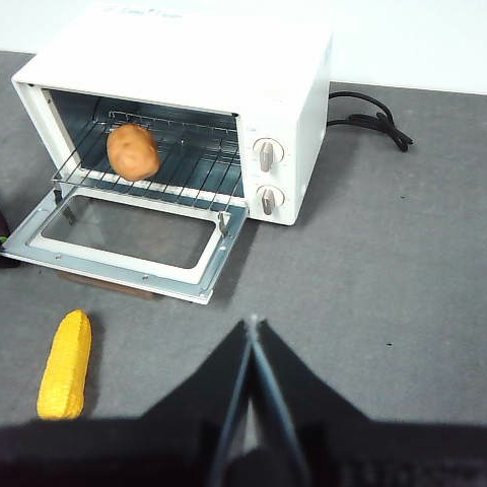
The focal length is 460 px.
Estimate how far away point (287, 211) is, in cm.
60.6
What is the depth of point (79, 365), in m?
0.507
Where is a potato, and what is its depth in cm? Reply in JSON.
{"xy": [133, 157], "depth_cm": 56.2}
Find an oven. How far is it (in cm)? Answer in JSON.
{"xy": [230, 103], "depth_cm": 50.2}
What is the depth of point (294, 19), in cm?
81.5
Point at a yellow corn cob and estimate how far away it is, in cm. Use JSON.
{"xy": [61, 398], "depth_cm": 47.4}
